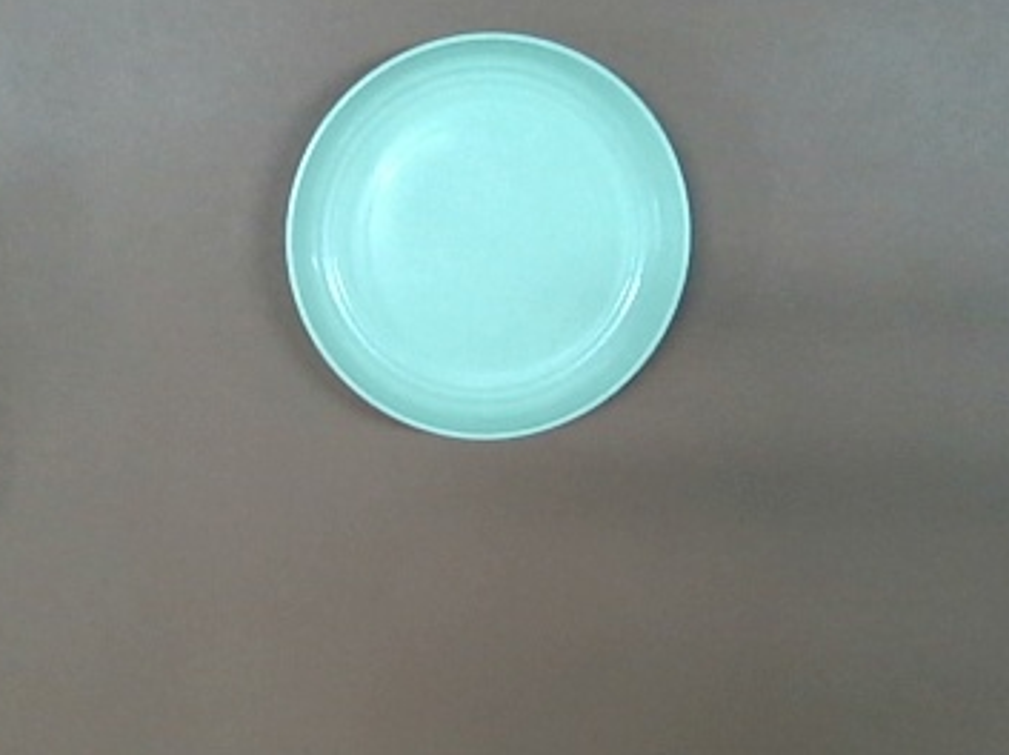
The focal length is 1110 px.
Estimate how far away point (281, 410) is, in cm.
59.3
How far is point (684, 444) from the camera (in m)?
0.590
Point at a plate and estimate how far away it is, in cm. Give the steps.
Pixel: (490, 238)
Edges: (287, 235), (693, 235)
Size in the image = 693 - 287 = 406 px
Actual size ≈ 20.0 cm
Distance from the camera = focal length × actual size / size in the image = 1110 × 20.0 / 406 = 54.7 cm
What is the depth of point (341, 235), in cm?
56.2
